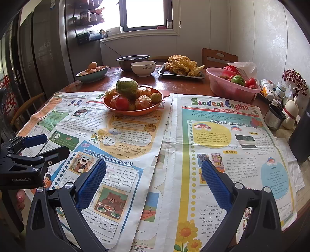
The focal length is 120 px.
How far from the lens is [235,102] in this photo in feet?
0.917

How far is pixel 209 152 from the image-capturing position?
0.180 meters

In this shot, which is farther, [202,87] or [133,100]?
[202,87]

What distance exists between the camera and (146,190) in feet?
0.454

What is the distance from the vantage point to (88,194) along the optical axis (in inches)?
2.69

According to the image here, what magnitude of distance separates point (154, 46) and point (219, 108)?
118.6 cm

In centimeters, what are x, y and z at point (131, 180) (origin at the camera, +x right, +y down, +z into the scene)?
(-2.9, 7.2, 14.8)

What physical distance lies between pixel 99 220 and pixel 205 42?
1.534m

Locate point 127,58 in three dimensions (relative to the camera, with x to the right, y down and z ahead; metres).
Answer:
(-0.158, -0.420, 0.625)

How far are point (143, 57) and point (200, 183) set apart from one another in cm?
69.6

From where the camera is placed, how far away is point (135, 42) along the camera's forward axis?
3.493ft

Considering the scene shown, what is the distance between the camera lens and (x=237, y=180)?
0.134 m

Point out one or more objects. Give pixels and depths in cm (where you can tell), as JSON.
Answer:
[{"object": "chair", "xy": [219, 56], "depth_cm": 90.2}, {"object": "green wrapped fruit", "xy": [127, 87], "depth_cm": 24.9}, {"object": "steel cup", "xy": [274, 116]}, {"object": "pink plastic basin", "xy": [229, 90], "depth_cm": 27.8}, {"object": "red tomato", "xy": [122, 103], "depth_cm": 23.1}, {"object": "orange plate", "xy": [149, 110], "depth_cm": 24.2}]

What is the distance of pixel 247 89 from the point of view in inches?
9.24

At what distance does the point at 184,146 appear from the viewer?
0.193 meters

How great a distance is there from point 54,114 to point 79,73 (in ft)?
1.119

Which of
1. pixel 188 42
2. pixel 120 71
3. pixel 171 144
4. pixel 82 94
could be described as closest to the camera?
pixel 171 144

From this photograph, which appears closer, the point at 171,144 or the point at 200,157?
the point at 200,157
